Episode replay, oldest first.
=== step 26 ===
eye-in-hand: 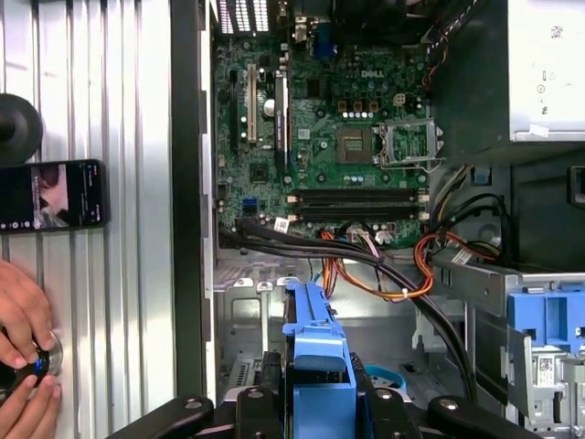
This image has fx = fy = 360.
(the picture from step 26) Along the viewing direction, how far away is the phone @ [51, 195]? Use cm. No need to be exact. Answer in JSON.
{"value_cm": 41}
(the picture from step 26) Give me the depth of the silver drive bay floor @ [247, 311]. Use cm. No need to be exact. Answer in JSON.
{"value_cm": 43}
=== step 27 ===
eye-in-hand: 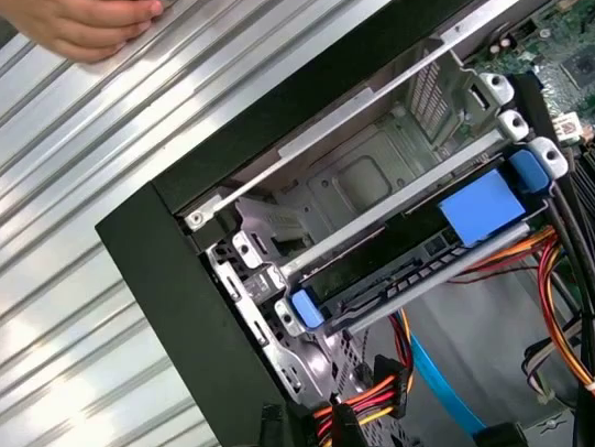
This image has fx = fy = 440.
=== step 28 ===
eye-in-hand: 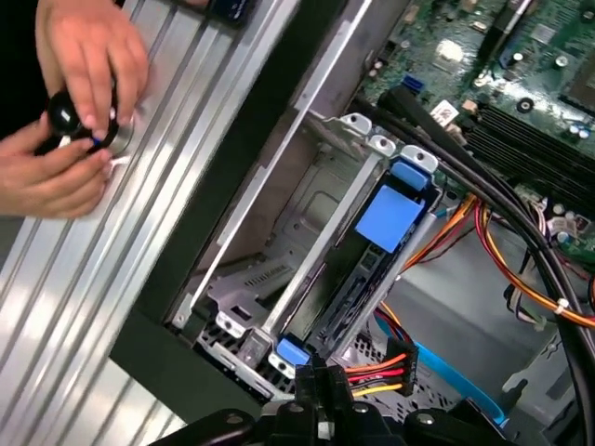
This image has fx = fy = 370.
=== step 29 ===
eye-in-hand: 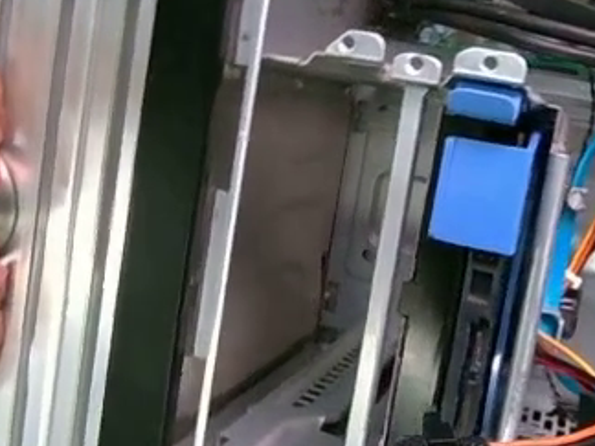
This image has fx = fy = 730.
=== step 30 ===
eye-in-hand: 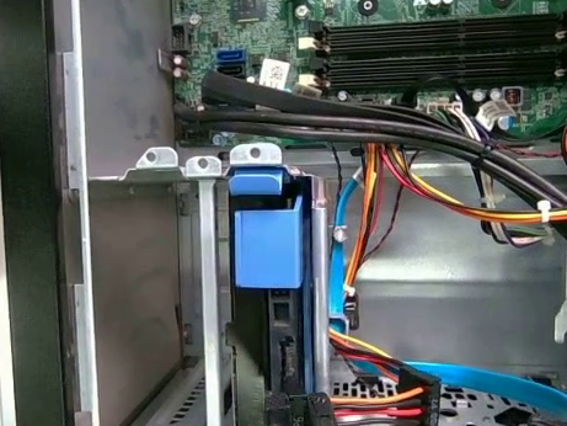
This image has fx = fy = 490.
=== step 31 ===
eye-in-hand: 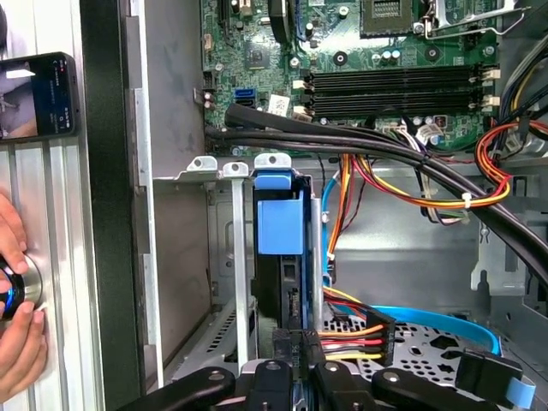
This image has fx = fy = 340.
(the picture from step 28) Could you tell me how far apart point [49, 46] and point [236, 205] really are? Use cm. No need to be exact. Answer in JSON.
{"value_cm": 29}
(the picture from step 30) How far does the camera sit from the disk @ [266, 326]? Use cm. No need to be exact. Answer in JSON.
{"value_cm": 17}
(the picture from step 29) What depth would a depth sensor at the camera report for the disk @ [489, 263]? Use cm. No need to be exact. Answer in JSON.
{"value_cm": 18}
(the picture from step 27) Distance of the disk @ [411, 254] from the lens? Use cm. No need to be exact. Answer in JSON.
{"value_cm": 19}
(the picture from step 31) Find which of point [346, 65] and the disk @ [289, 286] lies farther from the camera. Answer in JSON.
{"value": "point [346, 65]"}
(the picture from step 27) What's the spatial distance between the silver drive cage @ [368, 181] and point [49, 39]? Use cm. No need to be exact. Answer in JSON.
{"value_cm": 29}
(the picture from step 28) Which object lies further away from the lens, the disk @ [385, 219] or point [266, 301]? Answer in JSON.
{"value": "point [266, 301]"}
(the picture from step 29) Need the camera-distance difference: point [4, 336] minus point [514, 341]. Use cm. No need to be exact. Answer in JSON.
{"value_cm": 26}
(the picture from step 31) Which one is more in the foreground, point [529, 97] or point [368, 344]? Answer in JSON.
{"value": "point [368, 344]"}
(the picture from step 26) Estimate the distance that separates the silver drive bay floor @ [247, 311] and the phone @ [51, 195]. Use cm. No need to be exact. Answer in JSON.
{"value_cm": 26}
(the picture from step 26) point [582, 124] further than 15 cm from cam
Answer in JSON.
{"value": true}
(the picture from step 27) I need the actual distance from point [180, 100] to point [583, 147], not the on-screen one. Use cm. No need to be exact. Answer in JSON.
{"value_cm": 30}
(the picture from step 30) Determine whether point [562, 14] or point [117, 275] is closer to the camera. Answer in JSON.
{"value": "point [117, 275]"}
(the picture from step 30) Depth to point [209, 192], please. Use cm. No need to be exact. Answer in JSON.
{"value_cm": 17}
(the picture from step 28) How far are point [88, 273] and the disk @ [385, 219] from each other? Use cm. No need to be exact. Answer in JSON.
{"value_cm": 37}
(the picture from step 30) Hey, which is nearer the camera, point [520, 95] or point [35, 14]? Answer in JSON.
{"value": "point [35, 14]"}
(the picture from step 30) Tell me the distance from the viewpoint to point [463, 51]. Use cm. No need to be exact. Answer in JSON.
{"value_cm": 28}
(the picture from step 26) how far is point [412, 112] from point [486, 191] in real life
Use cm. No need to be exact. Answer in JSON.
{"value_cm": 13}
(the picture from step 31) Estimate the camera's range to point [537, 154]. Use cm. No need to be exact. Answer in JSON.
{"value_cm": 23}
